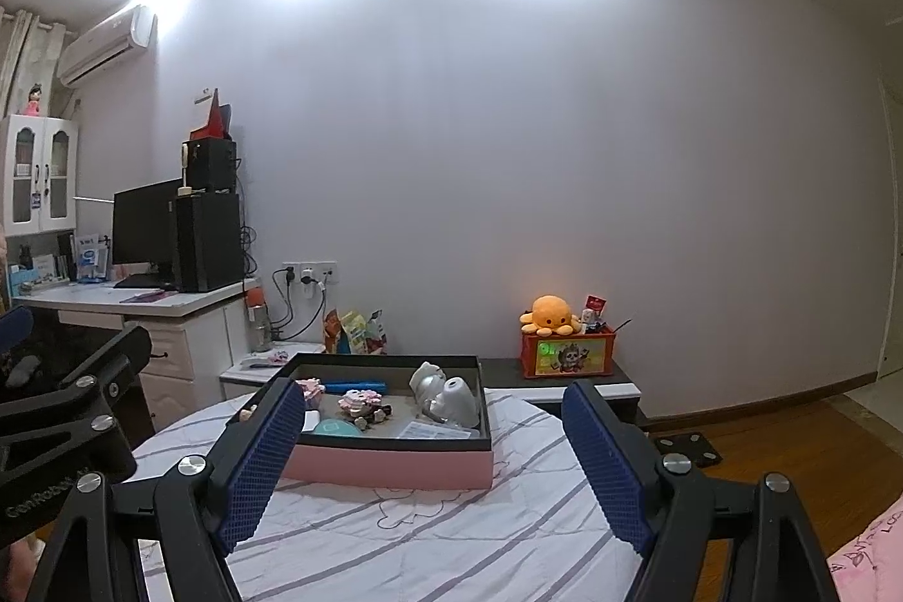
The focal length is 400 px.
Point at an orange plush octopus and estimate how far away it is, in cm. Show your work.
Position in the image: (551, 315)
Edge pixels: (519, 317), (573, 314)
Size in pixels = sqrt((573 - 519)^2 + (317 - 314)^2) = 54 px
Actual size: about 19.4 cm
Distance = focal length * actual size / size in pixels = 400 * 19.4 / 54 = 143.7 cm
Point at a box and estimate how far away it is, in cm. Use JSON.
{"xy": [576, 356], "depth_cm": 131.9}
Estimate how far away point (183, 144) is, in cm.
124.2
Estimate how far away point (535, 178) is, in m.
1.442
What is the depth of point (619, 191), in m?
1.413
